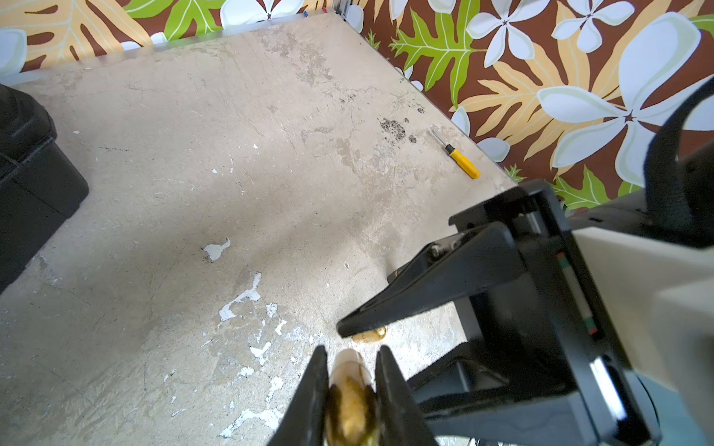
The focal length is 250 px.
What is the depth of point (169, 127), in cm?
36.2
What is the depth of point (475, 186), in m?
0.521
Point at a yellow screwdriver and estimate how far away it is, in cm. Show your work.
Pixel: (454, 154)
Edge pixels: (431, 130), (478, 177)
Apparent size = sqrt((478 - 431)^2 + (177 - 130)^2) = 66 px
Physical size ≈ 14.0 cm
Distance from the camera = focal length * physical size / apparent size = 250 * 14.0 / 66 = 53.0 cm
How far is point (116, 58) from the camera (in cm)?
39.1
